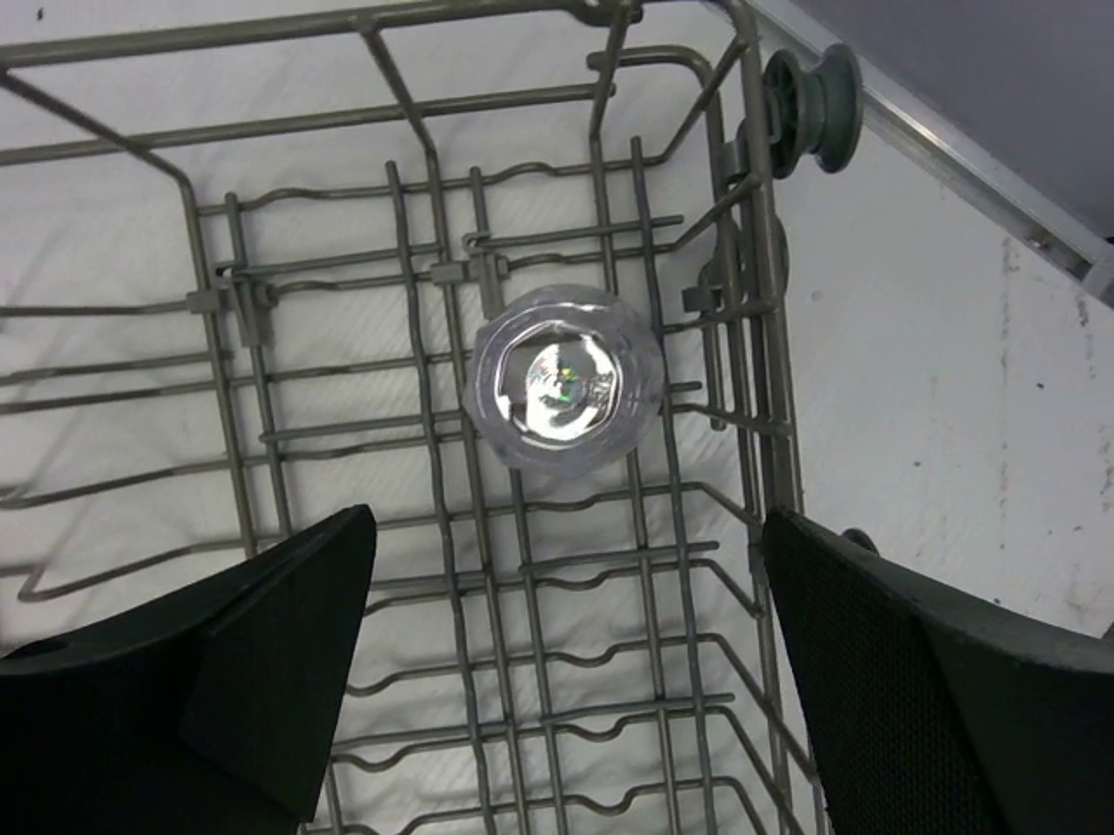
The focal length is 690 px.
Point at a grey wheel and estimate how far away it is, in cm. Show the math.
Pixel: (810, 105)
Edges: (766, 115), (862, 106)
Size in the image = √((862 − 766)² + (115 − 106)²) = 96 px
Actual size ≈ 2.1 cm
Depth = focal length × actual size / size in the image = 690 × 2.1 / 96 = 15.1 cm
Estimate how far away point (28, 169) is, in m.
0.233
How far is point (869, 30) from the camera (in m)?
0.261
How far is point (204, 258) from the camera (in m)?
0.236
